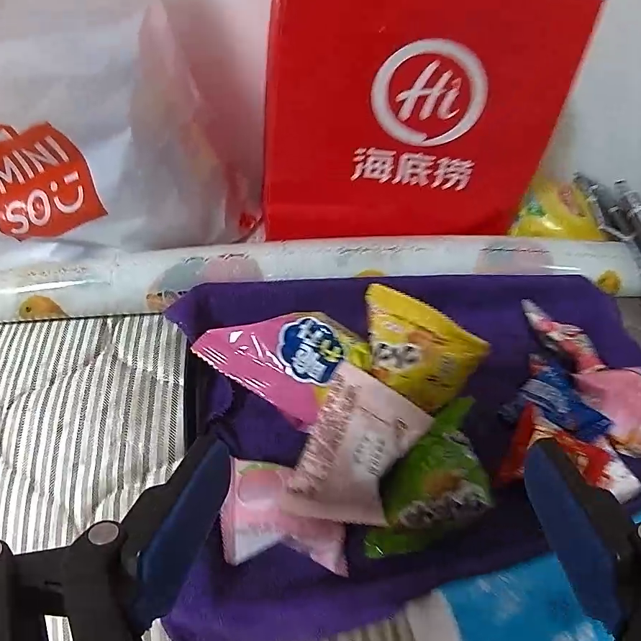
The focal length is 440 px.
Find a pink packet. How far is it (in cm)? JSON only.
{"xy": [367, 424], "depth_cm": 20.9}
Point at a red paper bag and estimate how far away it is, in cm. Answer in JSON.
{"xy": [422, 63], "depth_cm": 26.7}
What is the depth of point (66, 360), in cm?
25.4
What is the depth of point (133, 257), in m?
0.271
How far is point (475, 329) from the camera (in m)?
0.336
